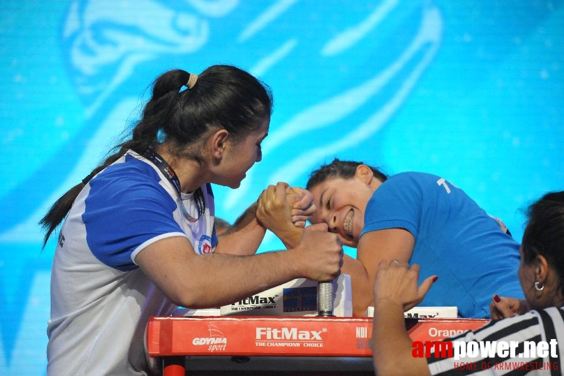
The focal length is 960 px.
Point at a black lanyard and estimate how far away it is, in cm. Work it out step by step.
Position in the image: (176, 184)
Edges: (148, 148), (201, 215)
Span in pixels = √((201 − 148)² + (215 − 148)²) = 85 px
Actual span ≈ 18.3 cm
Depth = focal length × actual span / span in pixels = 960 × 18.3 / 85 = 206.7 cm
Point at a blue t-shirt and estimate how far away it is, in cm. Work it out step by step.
Position in the image: (449, 241)
Edges: (386, 181), (522, 297)
Span in pixels = √((522 − 386)² + (297 − 181)²) = 179 px
Actual span ≈ 41.8 cm
Depth = focal length × actual span / span in pixels = 960 × 41.8 / 179 = 224.2 cm
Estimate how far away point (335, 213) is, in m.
2.730
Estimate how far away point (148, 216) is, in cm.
180.4
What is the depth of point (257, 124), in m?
2.119
